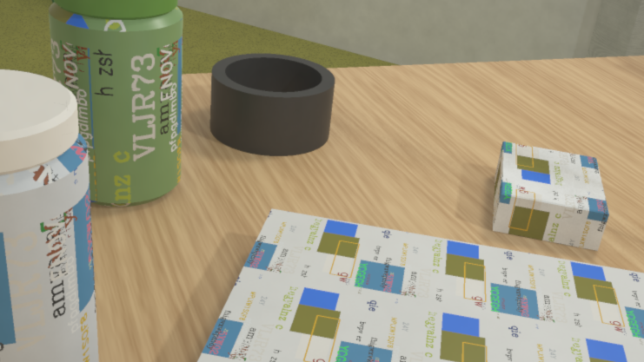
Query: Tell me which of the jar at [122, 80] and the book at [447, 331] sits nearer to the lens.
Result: The book is nearer the lens.
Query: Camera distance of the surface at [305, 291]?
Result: Roughly 394mm.
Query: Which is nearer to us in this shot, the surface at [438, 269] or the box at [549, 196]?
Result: I'd say the surface at [438, 269].
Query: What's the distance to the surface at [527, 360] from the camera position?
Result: Close to 362mm.
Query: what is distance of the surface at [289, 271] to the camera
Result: It's 409mm away.
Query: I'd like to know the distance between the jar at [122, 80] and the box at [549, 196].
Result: Best guess: 281mm.
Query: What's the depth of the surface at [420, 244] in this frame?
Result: 445mm.
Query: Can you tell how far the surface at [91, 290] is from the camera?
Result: Its depth is about 309mm.
